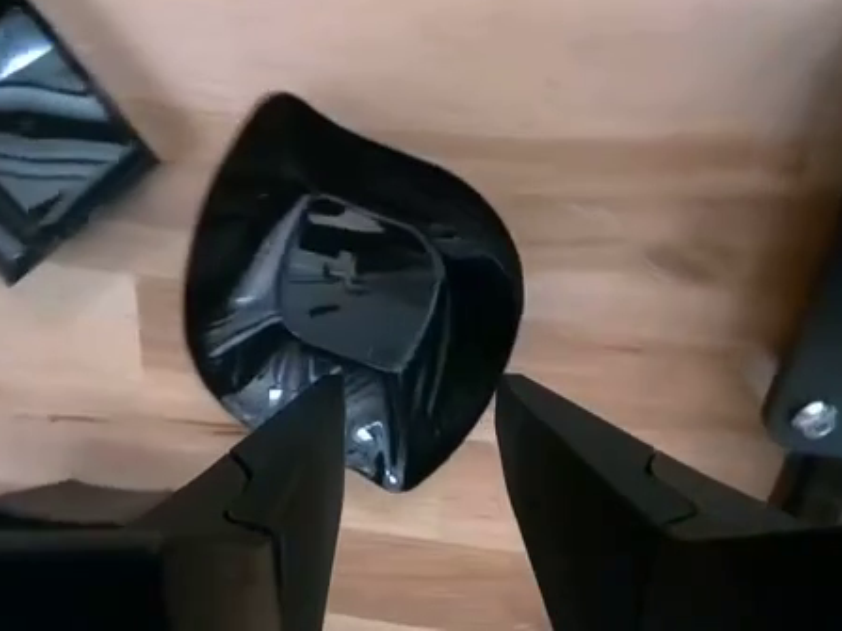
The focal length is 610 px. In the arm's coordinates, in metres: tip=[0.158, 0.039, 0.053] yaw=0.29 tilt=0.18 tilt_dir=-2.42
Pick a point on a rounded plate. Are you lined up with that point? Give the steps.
Rounded plate: pixel (351, 302)
Spot straight below the gripper: (449, 255)
Gap right in the image ≈ -0.024 m
Gap up in the image ≈ -0.006 m
Image right, in the arm's axes = (cos(yaw), sin(yaw)) = (cos(0.29), sin(0.29)) = (0.958, 0.286)
Image up, in the arm's axes = (-sin(yaw), cos(yaw)) = (-0.286, 0.958)
Move = gap right × image right + gap up × image up = -0.024 × (0.958, 0.286) + (-0.006) × (-0.286, 0.958) = (-0.021, -0.013) m
Target = tip + move = (0.158, 0.039) + (-0.021, -0.013) = (0.137, 0.026) m
Length of the move = √((-0.021)² + (-0.013)²) = 0.025 m
Lined up (within 0.02 m)? 0.025 ≥ 0.02, so no
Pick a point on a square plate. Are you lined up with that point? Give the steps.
Square plate: pixel (2, 113)
Spot straight below the gripper: (449, 255)
Gap right in the image ≈ -0.124 m
Gap up in the image ≈ 0.036 m
Image right, in the arm's axes = (cos(yaw), sin(yaw)) = (cos(0.29), sin(0.29)) = (0.958, 0.286)
Image up, in the arm's axes = (-sin(yaw), cos(yaw)) = (-0.286, 0.958)
Move = gap right × image right + gap up × image up = -0.124 × (0.958, 0.286) + 0.036 × (-0.286, 0.958) = (-0.129, -0.001) m
Target = tip + move = (0.158, 0.039) + (-0.129, -0.001) = (0.029, 0.038) m
Length of the move = √((-0.129)² + (-0.001)²) = 0.129 m
Lined up (within 0.02 m)? 0.129 ≥ 0.02, so no
